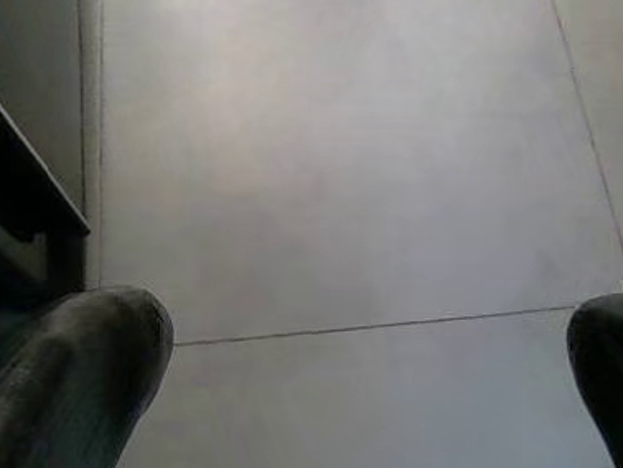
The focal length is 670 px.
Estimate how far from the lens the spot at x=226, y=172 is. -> About 30.2 inches
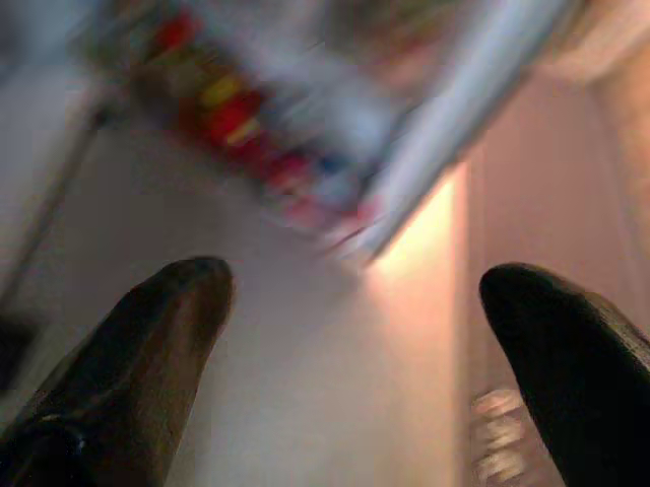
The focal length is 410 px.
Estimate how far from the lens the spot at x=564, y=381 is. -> About 2.9 inches
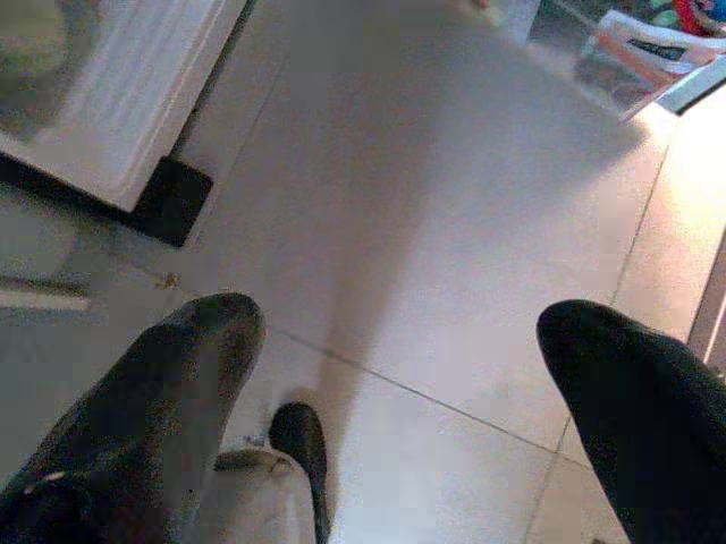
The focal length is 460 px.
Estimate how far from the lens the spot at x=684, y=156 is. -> About 26.6 inches
